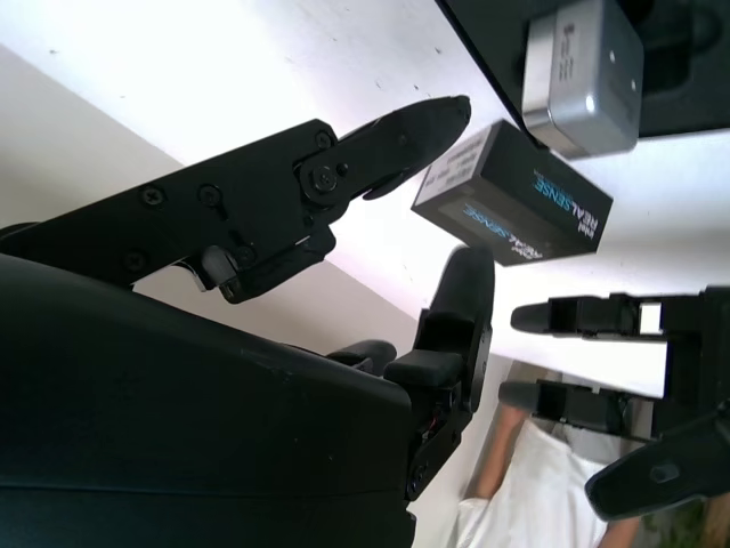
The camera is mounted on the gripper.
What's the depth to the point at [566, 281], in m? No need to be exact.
0.44
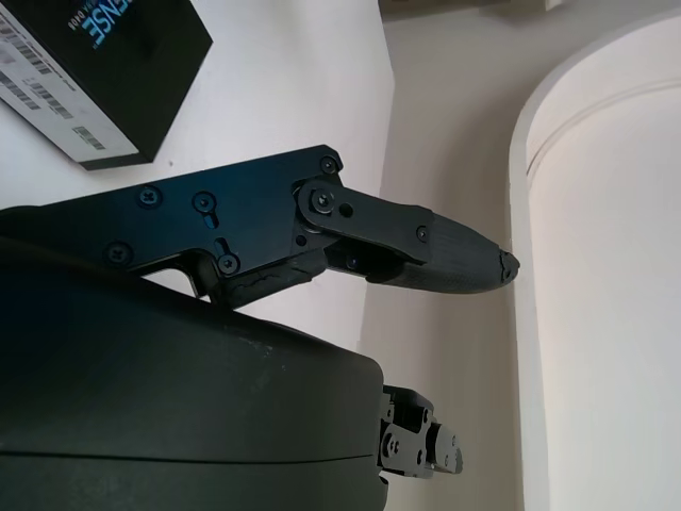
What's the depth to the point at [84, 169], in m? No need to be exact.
0.22
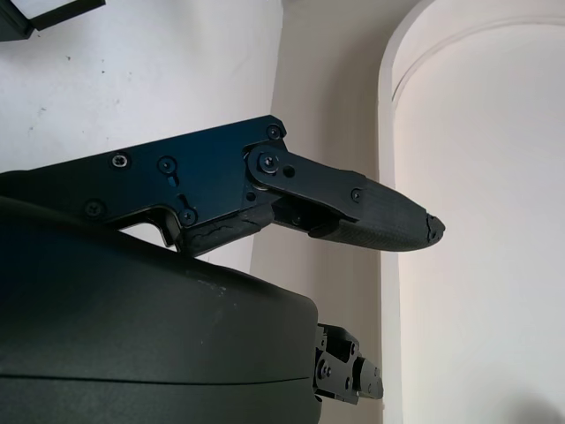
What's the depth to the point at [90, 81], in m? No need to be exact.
0.29
